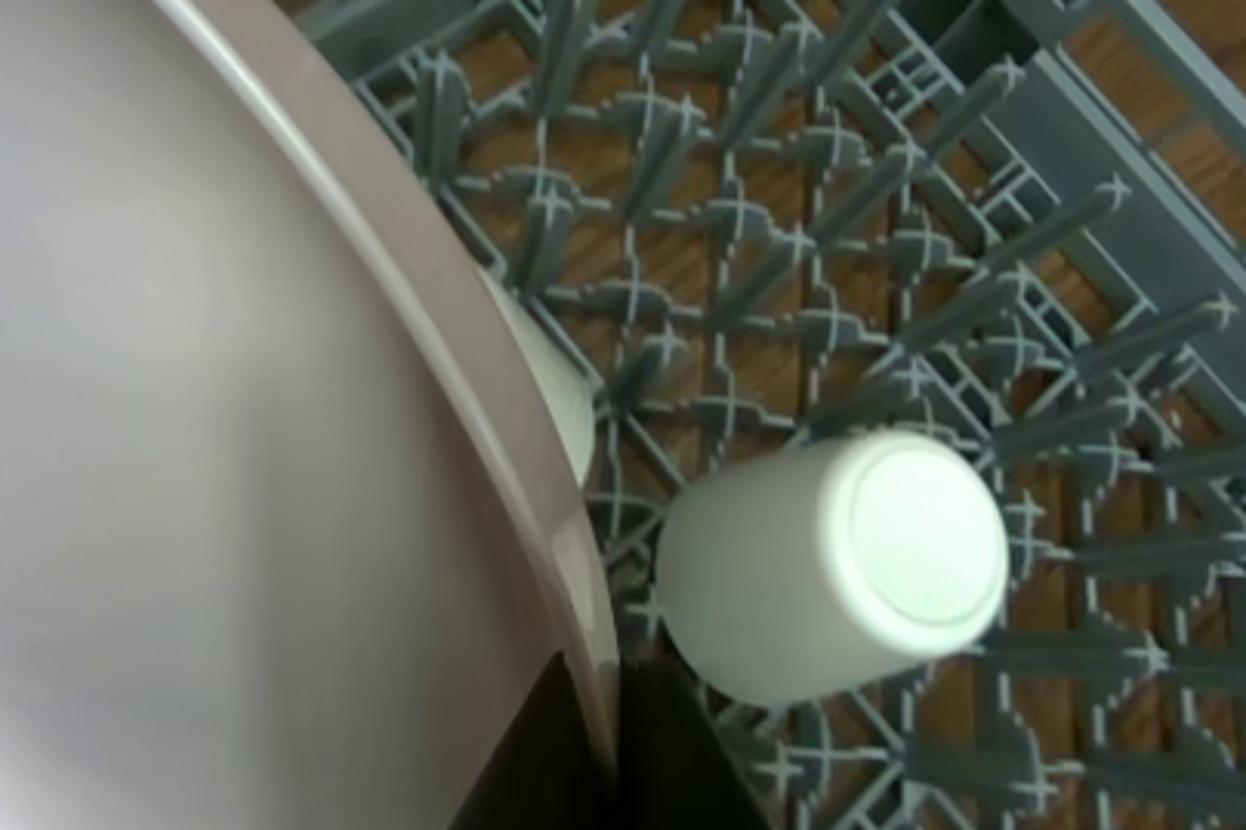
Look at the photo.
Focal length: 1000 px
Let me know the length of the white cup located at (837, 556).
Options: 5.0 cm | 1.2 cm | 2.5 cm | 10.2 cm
10.2 cm
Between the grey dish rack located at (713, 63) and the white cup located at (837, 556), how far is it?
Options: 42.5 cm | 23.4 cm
23.4 cm
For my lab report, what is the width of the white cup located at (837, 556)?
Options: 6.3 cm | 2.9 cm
6.3 cm
